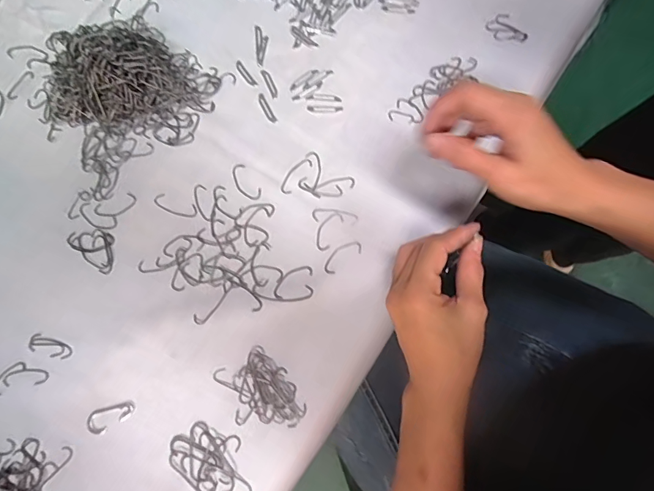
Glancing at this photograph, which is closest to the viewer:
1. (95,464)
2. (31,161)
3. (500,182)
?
(500,182)

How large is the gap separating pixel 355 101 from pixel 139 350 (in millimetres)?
300

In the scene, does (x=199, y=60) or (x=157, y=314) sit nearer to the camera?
(x=157, y=314)

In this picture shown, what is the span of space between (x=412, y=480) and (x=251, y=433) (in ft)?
0.435

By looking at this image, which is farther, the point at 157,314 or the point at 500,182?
the point at 157,314

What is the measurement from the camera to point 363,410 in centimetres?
41.9

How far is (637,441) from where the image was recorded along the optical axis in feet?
1.221

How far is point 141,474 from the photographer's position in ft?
1.080

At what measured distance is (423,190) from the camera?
1.255 feet

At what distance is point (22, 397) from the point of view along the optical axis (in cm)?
34.2

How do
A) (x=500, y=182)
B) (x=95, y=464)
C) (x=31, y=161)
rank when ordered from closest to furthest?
(x=500, y=182) → (x=95, y=464) → (x=31, y=161)

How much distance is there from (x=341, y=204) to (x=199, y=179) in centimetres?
13.5

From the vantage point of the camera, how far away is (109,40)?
372 millimetres

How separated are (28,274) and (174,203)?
0.140 m

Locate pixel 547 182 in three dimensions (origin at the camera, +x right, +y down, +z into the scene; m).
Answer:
(0.147, -0.042, 0.277)

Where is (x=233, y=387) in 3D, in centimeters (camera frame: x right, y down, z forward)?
(-7.8, 11.8, 34.5)

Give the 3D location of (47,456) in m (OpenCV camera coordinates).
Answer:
(-0.224, 0.169, 0.334)

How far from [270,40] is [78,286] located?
0.298 m

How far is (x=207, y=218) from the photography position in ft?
1.247

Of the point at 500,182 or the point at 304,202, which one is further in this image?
the point at 304,202

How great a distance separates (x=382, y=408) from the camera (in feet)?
1.319

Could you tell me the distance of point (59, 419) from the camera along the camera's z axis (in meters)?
0.339

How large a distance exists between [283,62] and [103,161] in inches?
7.81
